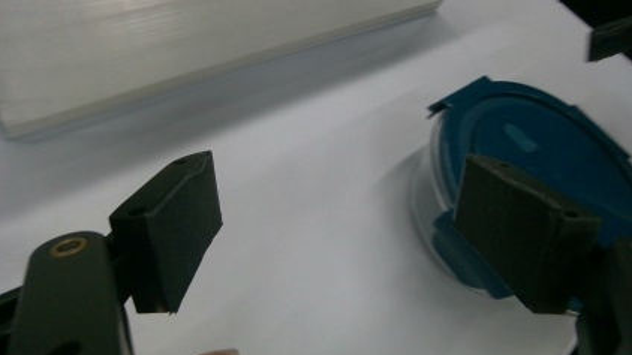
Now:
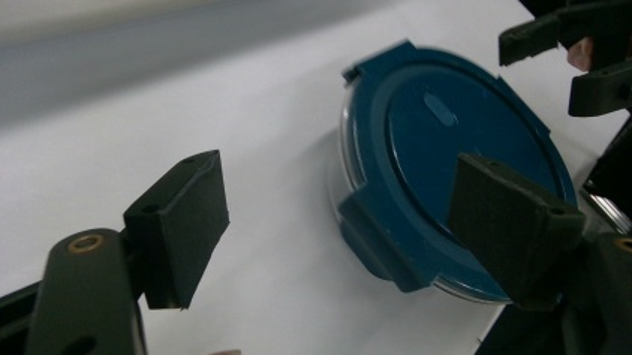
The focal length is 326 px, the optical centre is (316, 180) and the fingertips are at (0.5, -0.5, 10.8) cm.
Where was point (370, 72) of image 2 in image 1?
[456, 105]
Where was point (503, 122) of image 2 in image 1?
[582, 148]
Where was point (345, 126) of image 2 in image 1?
[436, 153]
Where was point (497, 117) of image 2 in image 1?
[575, 144]
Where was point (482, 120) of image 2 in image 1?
[561, 147]
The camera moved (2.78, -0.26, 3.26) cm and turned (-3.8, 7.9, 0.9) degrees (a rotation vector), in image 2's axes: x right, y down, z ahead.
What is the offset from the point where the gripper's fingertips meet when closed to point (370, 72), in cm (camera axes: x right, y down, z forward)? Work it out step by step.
Match in image 1: (456, 105)
Lens distortion: small
Corrected for the turn = (456, 105) rotated by (3.8, -7.9, -0.9) degrees = (406, 84)
Shift in x = 406 - 370 = 36 px
Pixels from centre = 406 - 316 = 90 px
Depth = (focal length * move right - pixels from centre * move ahead) / shift = (326 * 2.78 - 90 * 3.26) / 36 = (906.28 - 293.4) / 36 = 612.88 / 36 = 17.0 cm
Right of the camera = (x - centre x) * depth / focal length = (370 - 316) * 17.0 / 326 = 2.8 cm
Down from the camera = (y - centre y) * depth / focal length = (72 - 180) * 17.0 / 326 = -5.6 cm
From the fingertips = (right, down, depth) - fingertips = (2.8, -5.6, 17.0) - (0.5, -0.5, 10.8) = (2.3, -5.1, 6.2) cm
If I closed now, would that point be between the fingertips? no
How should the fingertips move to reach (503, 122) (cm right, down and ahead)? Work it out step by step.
Match in image 1: (582, 148)
Lens distortion: small
Corrected for the turn = (582, 148) rotated by (3.8, -7.9, -0.9) degrees = (516, 127)
Shift in x = 516 - 503 = 13 px
Pixels from centre = 516 - 316 = 200 px
Depth = (focal length * move right - pixels from centre * move ahead) / shift = (326 * 2.78 - 200 * 3.26) / 13 = (906.28 - 652) / 13 = 254.28 / 13 = 19.6 cm
Right of the camera = (x - centre x) * depth / focal length = (503 - 316) * 19.6 / 326 = 11.2 cm
Down from the camera = (y - centre y) * depth / focal length = (122 - 180) * 19.6 / 326 = -3.5 cm
From the fingertips = (right, down, depth) - fingertips = (11.2, -3.5, 19.6) - (0.5, -0.5, 10.8) = (10.7, -3.0, 8.8) cm
If I closed now, would that point be between the fingertips? no
